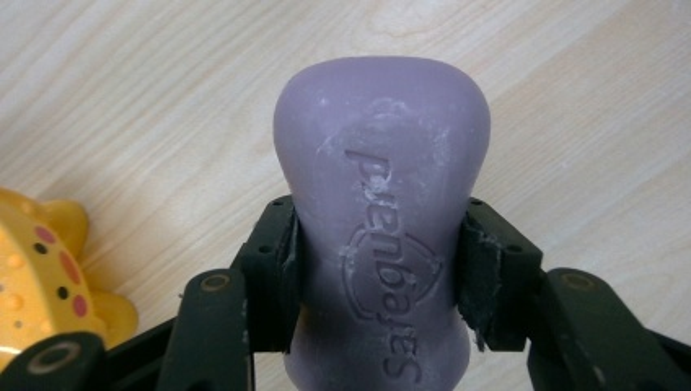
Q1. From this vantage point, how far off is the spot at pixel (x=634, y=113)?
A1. Around 183 millimeters.

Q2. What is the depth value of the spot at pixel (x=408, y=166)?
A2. Estimated at 63 millimeters.

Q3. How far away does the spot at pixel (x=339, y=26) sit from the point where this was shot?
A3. Looks like 188 millimeters.

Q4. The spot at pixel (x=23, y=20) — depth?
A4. About 196 millimeters.

